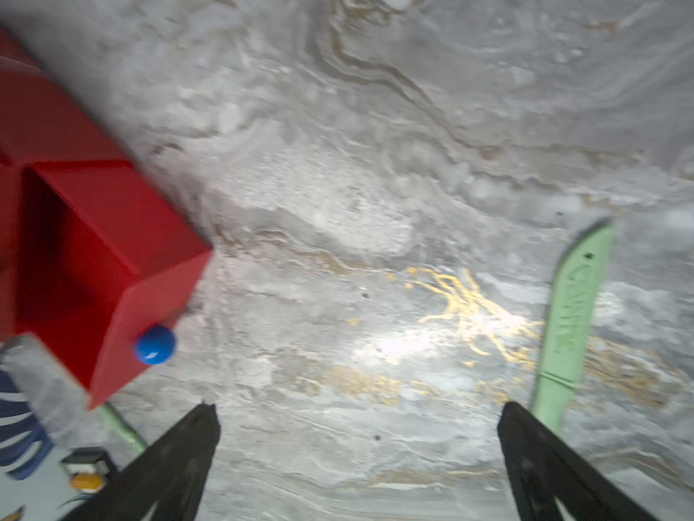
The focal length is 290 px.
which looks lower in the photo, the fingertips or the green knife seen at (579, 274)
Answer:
The fingertips.
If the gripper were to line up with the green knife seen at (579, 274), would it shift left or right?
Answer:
Right.
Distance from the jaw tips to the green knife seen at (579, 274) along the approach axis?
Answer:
2.8 in.
